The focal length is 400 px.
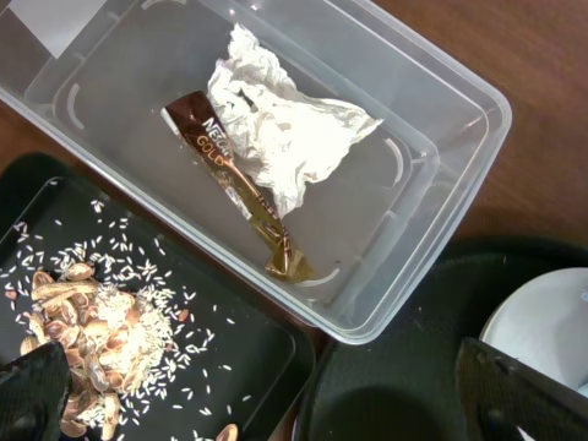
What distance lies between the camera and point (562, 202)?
37.4 centimetres

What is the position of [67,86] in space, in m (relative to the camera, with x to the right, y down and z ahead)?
(-0.194, -0.115, 0.327)

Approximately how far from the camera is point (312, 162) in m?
0.313

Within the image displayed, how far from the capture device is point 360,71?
12.82 inches

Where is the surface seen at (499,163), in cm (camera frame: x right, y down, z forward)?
(18.5, -5.2, 37.2)

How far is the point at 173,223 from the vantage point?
23.1 cm

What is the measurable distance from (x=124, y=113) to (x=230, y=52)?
0.346 feet

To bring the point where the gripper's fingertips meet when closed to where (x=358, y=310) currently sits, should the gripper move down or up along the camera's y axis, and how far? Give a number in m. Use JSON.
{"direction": "down", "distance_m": 0.025}

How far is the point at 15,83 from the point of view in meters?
0.290

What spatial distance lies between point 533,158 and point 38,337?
0.446 metres

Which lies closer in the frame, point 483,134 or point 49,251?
point 483,134

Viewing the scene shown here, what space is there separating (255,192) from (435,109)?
148mm

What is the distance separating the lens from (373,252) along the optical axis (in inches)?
13.31

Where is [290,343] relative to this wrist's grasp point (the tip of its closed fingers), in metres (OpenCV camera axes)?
(0.005, 0.066, 0.229)

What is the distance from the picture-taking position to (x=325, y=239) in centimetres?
33.6

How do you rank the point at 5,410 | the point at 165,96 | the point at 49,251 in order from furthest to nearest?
the point at 165,96 → the point at 49,251 → the point at 5,410

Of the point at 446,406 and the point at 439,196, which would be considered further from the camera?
the point at 446,406

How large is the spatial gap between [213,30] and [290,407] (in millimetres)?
326

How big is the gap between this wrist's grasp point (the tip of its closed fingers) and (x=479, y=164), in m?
0.215

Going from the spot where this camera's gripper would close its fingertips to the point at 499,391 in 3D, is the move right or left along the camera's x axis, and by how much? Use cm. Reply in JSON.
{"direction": "right", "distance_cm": 4.8}

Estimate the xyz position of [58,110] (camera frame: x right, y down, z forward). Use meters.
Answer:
(-0.200, -0.093, 0.322)

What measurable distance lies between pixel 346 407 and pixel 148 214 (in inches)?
8.80

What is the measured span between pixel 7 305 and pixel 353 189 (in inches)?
11.62

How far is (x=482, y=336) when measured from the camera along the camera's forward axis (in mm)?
335

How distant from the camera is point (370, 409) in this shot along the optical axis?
0.325 meters

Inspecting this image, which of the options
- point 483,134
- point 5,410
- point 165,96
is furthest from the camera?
point 165,96

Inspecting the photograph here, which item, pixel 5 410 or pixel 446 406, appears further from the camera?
pixel 446 406
